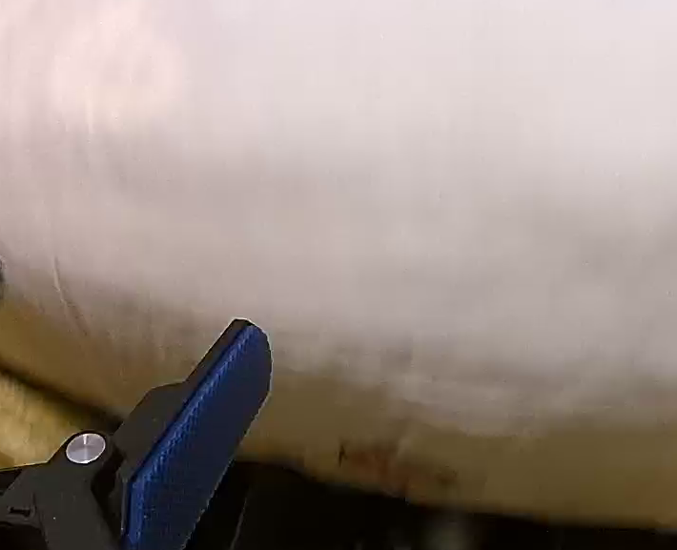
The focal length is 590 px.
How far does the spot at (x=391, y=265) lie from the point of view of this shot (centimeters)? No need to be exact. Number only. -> 14
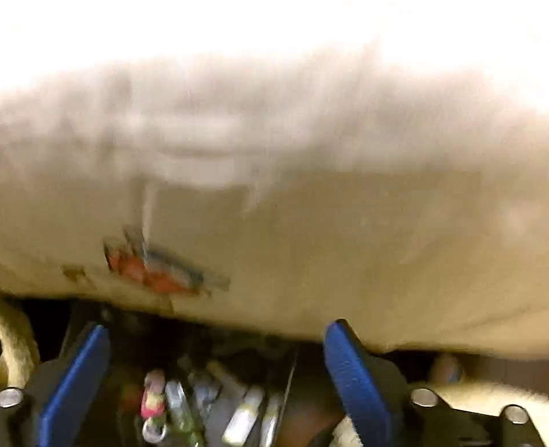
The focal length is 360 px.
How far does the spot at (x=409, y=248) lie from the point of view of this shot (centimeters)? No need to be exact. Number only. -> 11
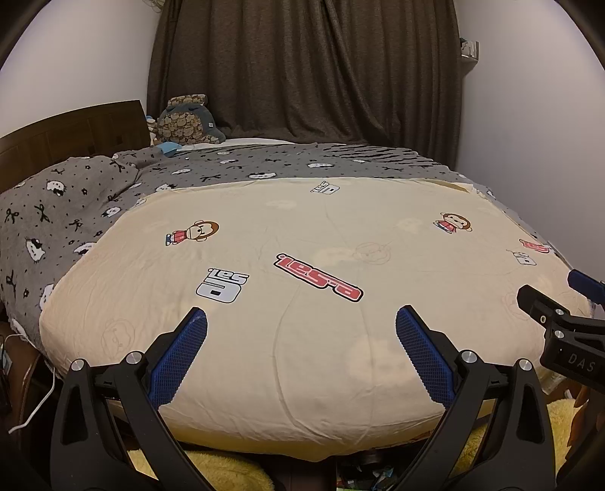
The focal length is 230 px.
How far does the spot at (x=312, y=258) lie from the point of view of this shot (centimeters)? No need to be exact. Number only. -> 37
